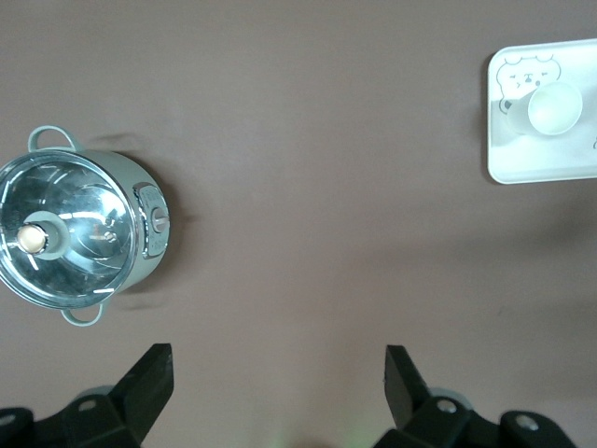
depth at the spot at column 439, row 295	66.2 centimeters
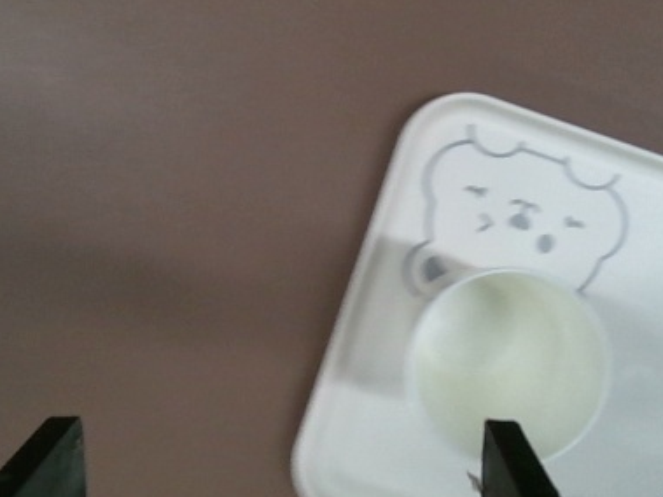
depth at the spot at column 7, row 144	33.7 centimeters
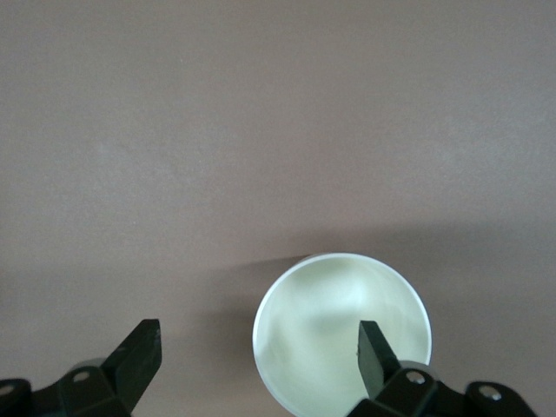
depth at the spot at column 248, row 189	23.0 centimeters
